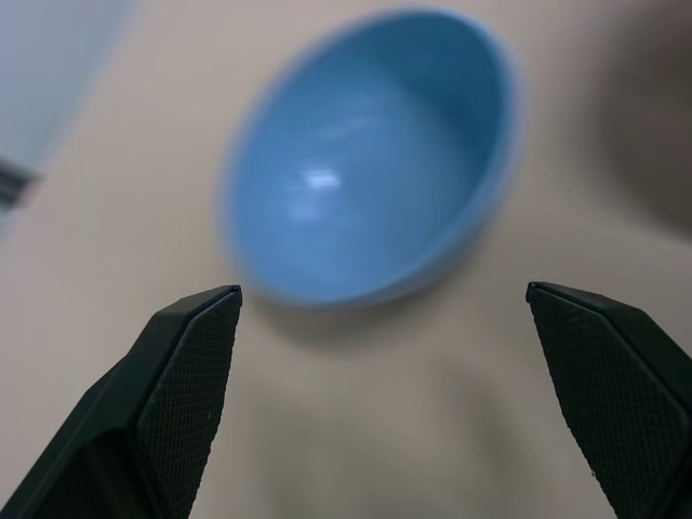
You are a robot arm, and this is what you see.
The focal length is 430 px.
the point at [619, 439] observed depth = 7 centimetres.
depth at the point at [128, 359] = 7 centimetres.
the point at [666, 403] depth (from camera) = 6 centimetres.
